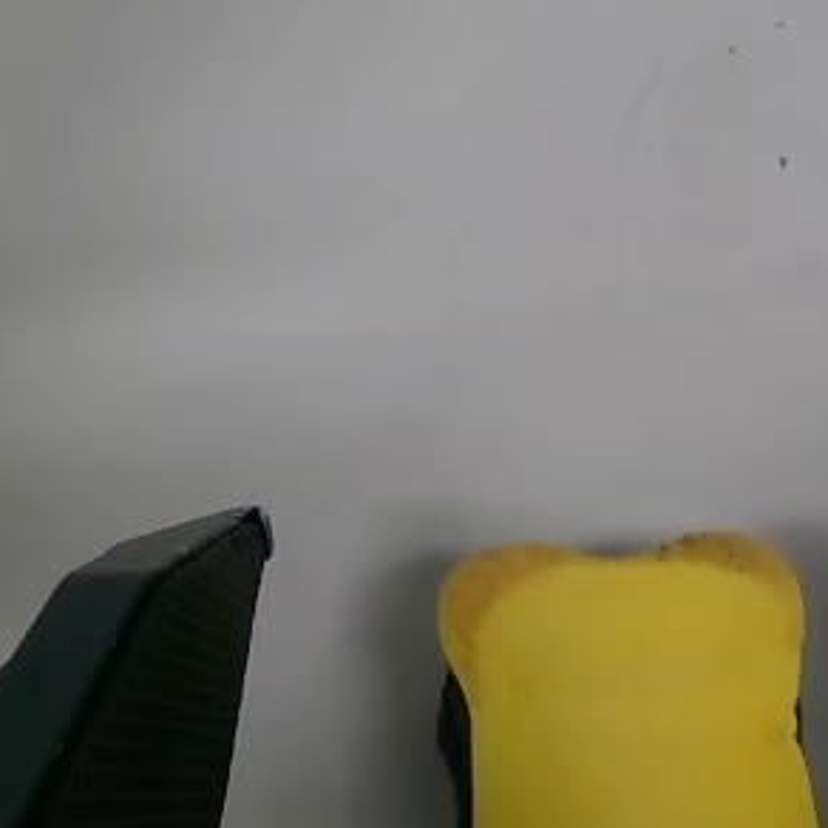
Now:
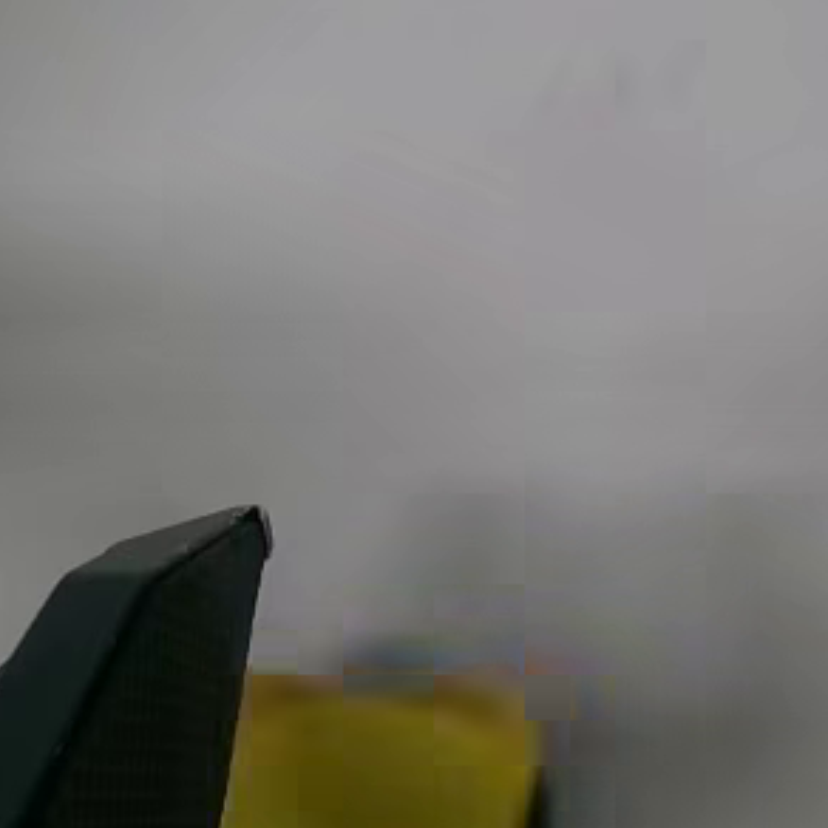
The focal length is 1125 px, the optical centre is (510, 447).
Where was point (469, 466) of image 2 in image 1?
[633, 394]
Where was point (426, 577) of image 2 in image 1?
[607, 497]
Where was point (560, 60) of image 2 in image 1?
[663, 34]
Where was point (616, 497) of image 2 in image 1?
[784, 410]
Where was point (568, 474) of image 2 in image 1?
[732, 394]
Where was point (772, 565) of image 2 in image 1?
out of view
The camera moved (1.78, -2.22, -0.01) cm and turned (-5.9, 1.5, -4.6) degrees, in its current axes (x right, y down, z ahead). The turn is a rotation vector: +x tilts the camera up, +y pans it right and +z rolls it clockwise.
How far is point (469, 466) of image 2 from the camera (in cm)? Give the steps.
In image 1: (633, 394)
Lens distortion: small
Corrected for the turn = (633, 394) rotated by (5.9, -1.5, 4.6) degrees = (613, 286)
Parallax in y = 286 - 466 = -180 px
Pixels from centre = 286 - 447 = -161 px
Depth = (focal length * move down - pixels from centre * move ahead) / parallax = (1125 * (-2.22) - (-161) * (-0.01)) / (-180) = (-2497.5 - 1.61) / (-180) = -2499.11 / (-180) = 13.9 cm
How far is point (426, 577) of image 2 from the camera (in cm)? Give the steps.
In image 1: (607, 497)
Lens distortion: small
Corrected for the turn = (607, 497) rotated by (5.9, -1.5, 4.6) degrees = (578, 388)
Parallax in y = 388 - 577 = -189 px
Pixels from centre = 388 - 447 = -59 px
Depth = (focal length * move down - pixels from centre * move ahead) / parallax = (1125 * (-2.22) - (-59) * (-0.01)) / (-189) = (-2497.5 - 0.59) / (-189) = -2498.09 / (-189) = 13.2 cm
